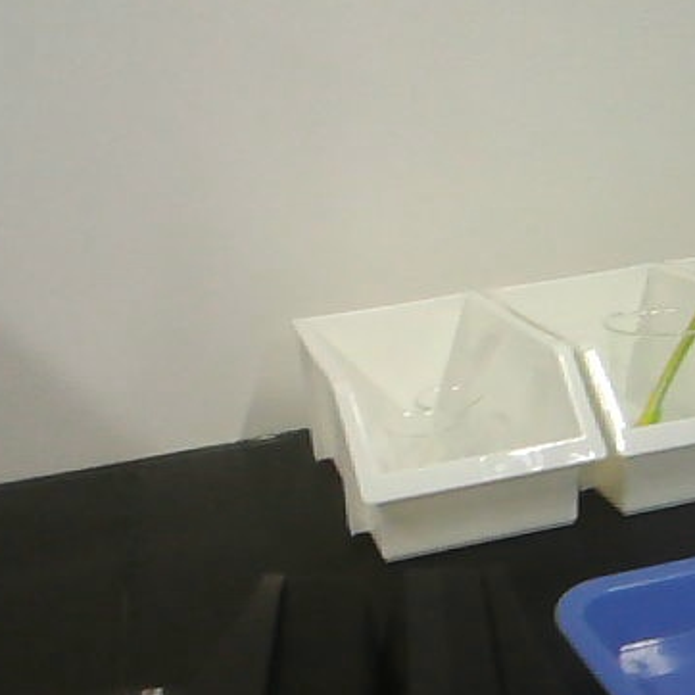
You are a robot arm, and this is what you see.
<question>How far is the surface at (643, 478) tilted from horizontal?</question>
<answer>81°</answer>
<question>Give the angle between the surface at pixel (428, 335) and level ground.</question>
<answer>72°</answer>
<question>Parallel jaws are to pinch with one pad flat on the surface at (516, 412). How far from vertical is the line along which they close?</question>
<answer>73°</answer>
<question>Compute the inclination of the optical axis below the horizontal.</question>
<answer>16°</answer>
